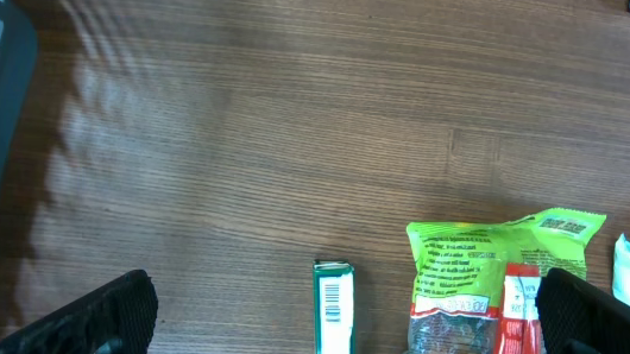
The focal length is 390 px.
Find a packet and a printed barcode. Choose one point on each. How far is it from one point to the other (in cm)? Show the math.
Packet: at (462, 252), depth ≈ 24.0 cm
Printed barcode: at (331, 288), depth ≈ 23.1 cm
Difference across the image ≈ 8.4 cm
Depth difference = 24.0 - 23.1 = 0.9 cm
Straight-line distance = √(difference across the image² + depth difference²) = √(8.4² + 0.9²) = 8.4 cm
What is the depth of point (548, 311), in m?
0.09
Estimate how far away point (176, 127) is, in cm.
26.7
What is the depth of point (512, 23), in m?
0.30
